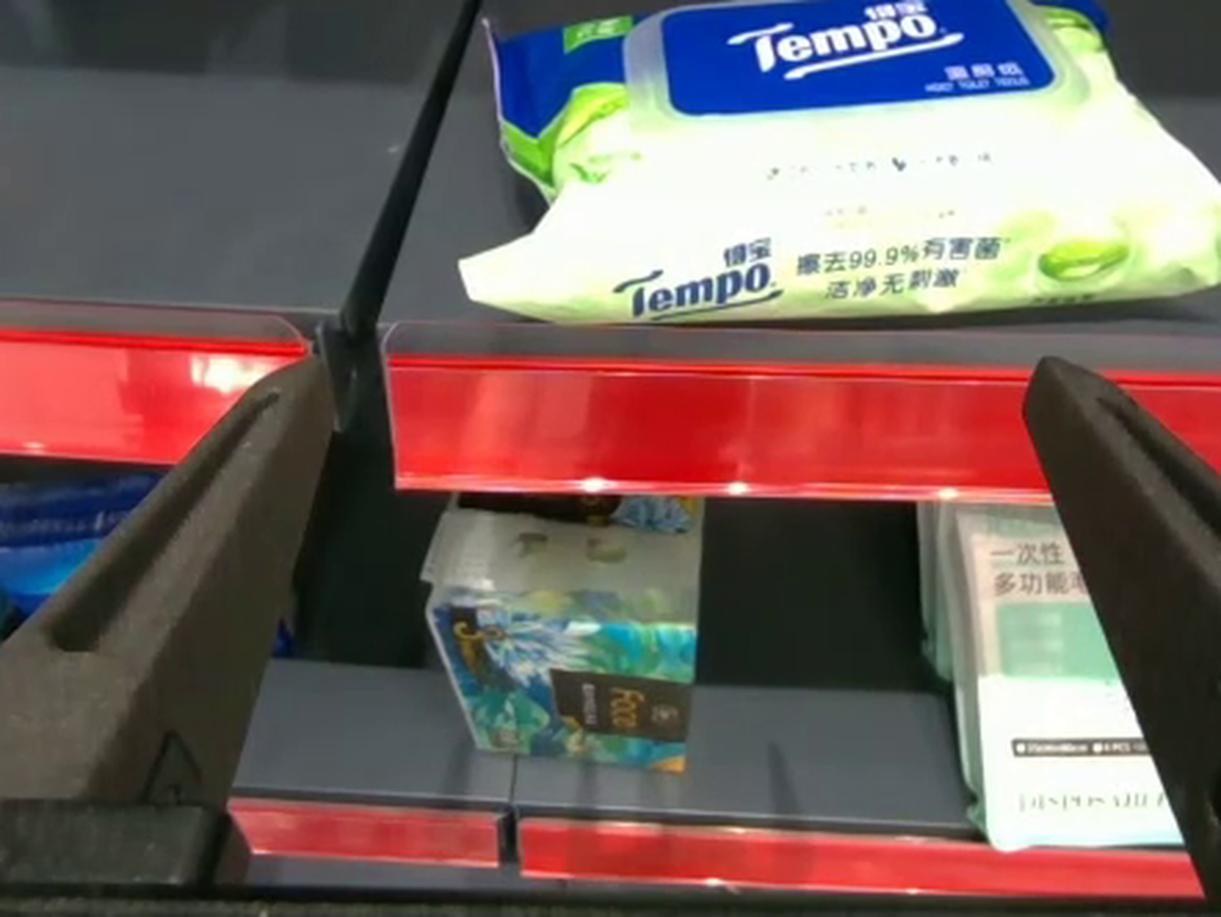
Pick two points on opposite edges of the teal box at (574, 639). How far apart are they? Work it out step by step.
Physical size ≈ 13.2 cm
Endpoints: (434, 633), (693, 645)
Apparent size = √((693 - 434)² + (645 - 633)²) = 259 px
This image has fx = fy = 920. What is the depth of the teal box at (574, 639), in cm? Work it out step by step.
Depth = focal length · physical size / apparent size = 920 · 13.2 / 259 = 46.9 cm
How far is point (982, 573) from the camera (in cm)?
55.4
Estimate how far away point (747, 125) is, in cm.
23.3
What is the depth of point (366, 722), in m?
0.594
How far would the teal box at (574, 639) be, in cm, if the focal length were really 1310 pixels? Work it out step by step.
Depth = focal length · physical size / apparent size = 1310 · 13.2 / 259 = 66.8 cm
